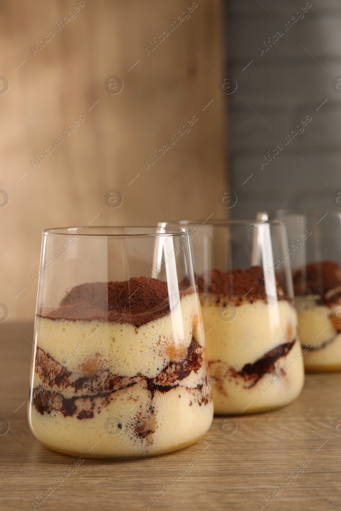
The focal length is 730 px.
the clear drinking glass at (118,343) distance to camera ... 0.315 meters
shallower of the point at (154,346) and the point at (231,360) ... the point at (154,346)
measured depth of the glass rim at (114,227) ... 0.365 meters
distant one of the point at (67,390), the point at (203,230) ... the point at (203,230)
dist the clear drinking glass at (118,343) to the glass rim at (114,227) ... 0.072 meters
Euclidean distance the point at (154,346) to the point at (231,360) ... 0.070 meters
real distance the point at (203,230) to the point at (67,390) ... 0.116 meters
